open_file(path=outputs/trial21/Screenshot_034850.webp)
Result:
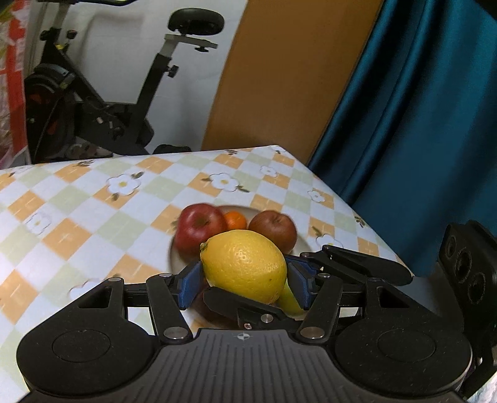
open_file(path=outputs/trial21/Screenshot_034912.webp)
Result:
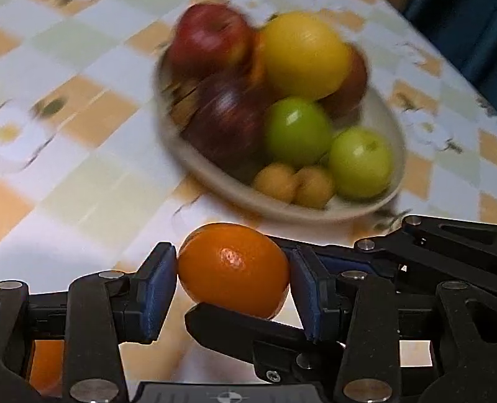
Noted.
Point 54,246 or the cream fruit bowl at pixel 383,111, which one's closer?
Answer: point 54,246
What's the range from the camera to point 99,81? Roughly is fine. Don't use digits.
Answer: twelve inches
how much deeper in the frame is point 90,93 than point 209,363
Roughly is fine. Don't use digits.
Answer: three inches
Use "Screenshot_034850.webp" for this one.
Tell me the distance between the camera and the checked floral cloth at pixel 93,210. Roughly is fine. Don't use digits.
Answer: eleven inches
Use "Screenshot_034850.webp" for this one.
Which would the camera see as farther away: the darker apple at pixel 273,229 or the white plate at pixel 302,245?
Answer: the white plate
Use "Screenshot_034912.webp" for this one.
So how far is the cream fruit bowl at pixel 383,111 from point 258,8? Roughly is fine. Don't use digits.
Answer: seven inches
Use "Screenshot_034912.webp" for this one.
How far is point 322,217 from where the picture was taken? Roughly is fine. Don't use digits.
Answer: eleven inches
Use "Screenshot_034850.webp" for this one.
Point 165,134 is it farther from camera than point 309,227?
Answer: yes
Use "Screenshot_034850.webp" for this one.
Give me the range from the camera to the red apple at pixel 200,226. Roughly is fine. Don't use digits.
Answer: ten inches
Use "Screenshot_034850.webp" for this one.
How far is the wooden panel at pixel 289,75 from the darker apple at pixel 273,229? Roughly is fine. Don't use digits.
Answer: seventeen inches
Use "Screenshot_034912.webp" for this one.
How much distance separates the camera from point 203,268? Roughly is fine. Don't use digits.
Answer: six inches
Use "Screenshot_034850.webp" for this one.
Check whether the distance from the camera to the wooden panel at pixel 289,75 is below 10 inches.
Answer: no
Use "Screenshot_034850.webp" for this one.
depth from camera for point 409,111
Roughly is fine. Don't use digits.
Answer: fifteen inches
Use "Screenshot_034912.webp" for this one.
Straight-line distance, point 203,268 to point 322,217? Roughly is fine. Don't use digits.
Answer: five inches
